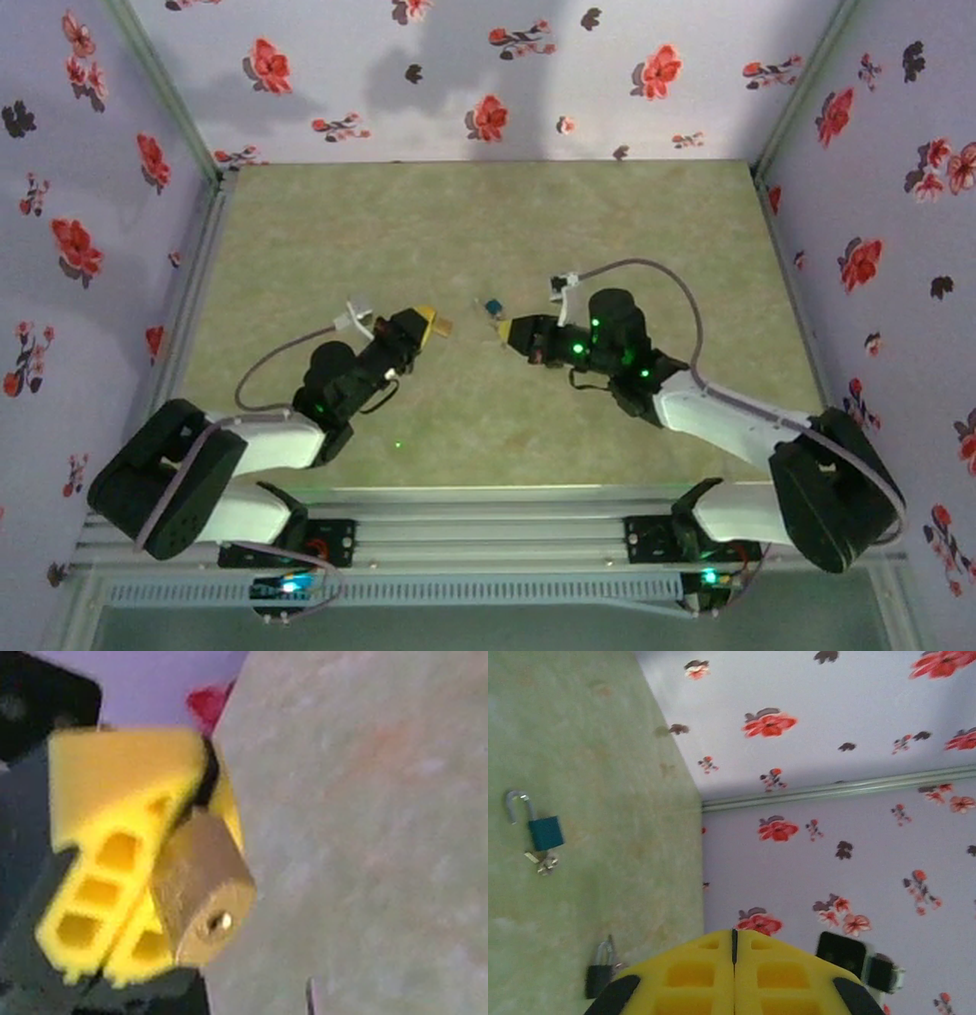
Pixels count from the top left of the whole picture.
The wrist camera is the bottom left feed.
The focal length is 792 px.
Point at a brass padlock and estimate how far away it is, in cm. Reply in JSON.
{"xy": [205, 880], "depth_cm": 16.4}
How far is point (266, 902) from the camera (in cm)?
48.1
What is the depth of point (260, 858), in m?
0.51
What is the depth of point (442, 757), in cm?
39.4
